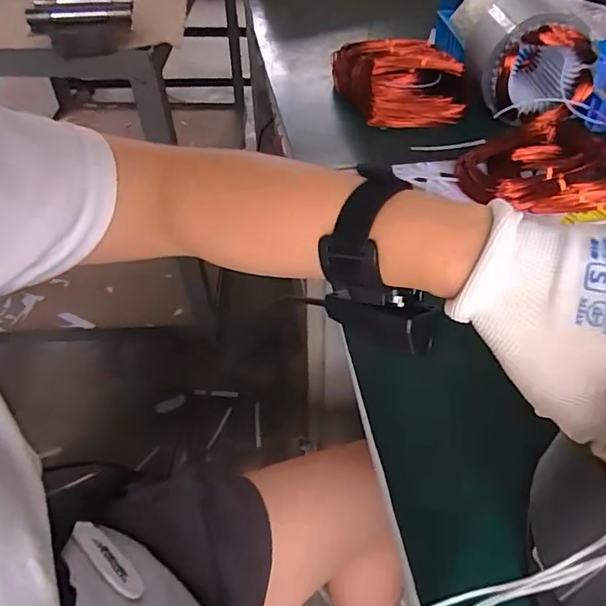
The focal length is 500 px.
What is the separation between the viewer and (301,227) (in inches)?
10.76

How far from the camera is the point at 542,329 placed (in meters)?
0.20

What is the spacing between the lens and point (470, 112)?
0.73 m

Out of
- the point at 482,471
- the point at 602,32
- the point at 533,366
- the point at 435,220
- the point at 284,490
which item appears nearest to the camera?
the point at 533,366

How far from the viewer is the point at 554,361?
20.4 centimetres

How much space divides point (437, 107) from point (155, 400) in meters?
0.98

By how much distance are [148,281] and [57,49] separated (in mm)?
658

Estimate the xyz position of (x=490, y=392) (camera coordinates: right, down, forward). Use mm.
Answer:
(161, 76, 423)

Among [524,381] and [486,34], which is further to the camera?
[486,34]

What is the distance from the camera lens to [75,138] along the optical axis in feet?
0.96

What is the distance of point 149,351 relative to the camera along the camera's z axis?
1.35m

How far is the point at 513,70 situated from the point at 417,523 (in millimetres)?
582

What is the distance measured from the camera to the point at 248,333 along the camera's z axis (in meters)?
1.36

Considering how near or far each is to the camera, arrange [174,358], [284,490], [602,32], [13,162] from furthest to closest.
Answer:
[174,358]
[602,32]
[284,490]
[13,162]

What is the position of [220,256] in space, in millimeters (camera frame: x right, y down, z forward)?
(-50, -30, 320)

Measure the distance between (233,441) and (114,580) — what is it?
85.8 centimetres

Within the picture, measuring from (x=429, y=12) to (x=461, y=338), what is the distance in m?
1.35

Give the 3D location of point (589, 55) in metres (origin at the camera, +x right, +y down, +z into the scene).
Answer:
(0.379, -0.327, 0.604)

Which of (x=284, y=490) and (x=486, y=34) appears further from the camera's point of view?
(x=486, y=34)

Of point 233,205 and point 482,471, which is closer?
point 233,205

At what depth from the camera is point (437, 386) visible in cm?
44.0

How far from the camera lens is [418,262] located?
0.790ft

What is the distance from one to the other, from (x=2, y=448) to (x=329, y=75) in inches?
29.52
